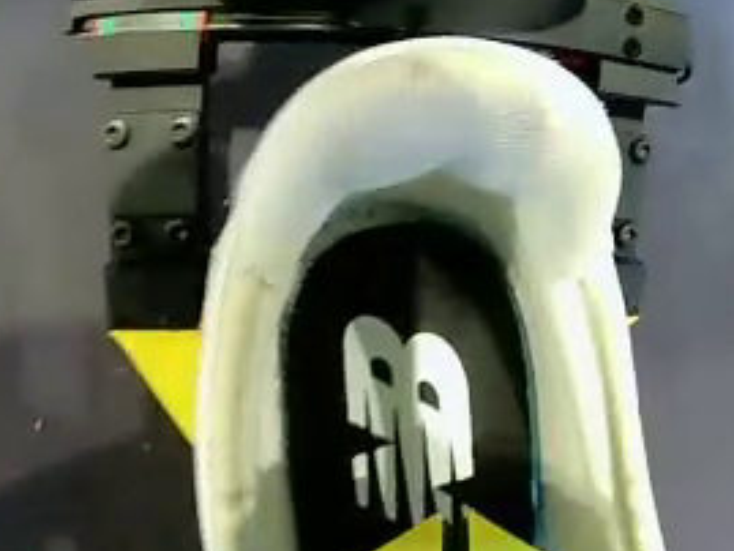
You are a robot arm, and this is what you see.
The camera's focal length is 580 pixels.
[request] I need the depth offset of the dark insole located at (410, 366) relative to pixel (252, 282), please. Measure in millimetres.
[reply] About 49 mm.
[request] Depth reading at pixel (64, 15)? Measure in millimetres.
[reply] About 172 mm.
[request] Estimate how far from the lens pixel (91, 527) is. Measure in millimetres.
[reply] About 148 mm.
